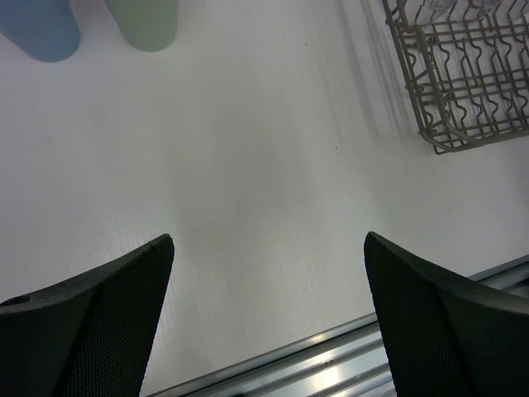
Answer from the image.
To sit in the horizontal centre of the image, should the green cup at pixel (145, 20) move right or left?
Answer: right
what side of the gripper is the blue cup at pixel (37, 28) on, horizontally speaking, in this image?
Answer: left
